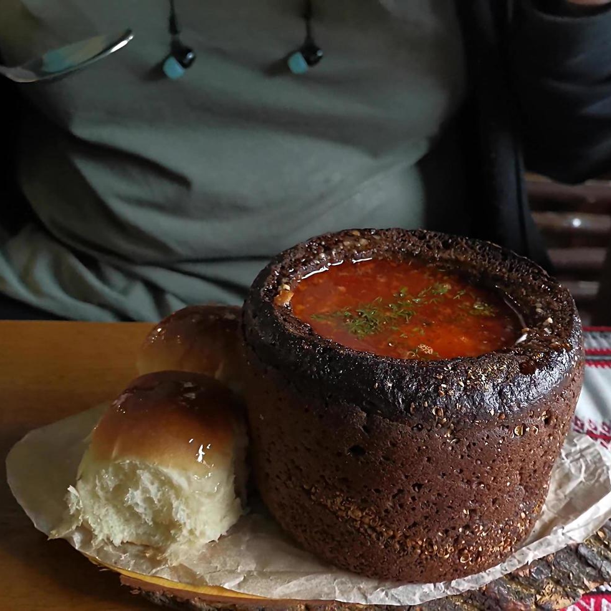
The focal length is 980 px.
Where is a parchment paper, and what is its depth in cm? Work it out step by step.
Position in the image: (277, 553)
Edges: (25, 510), (598, 527)
Span in the image = √((598 - 25)² + (527 - 510)²) = 573 px
Physical span ≈ 25.6 cm
Depth = focal length × physical span / span in the image = 980 × 25.6 / 573 = 43.8 cm
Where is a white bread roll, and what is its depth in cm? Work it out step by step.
Position in the image: (164, 464)
Edges: (110, 540), (221, 384)
Span in the image = √((221 - 110)² + (540 - 384)²) = 191 px
Physical span ≈ 8.2 cm
Depth = focal length × physical span / span in the image = 980 × 8.2 / 191 = 42.1 cm
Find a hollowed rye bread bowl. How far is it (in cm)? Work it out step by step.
Position in the image: (408, 415)
Edges: (252, 454), (581, 380)
Span in the image = √((581 - 252)² + (454 - 380)²) = 337 px
Physical span ≈ 14.0 cm
Depth = focal length × physical span / span in the image = 980 × 14.0 / 337 = 40.7 cm
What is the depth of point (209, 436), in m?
0.425
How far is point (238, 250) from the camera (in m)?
0.612
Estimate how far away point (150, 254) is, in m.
0.599
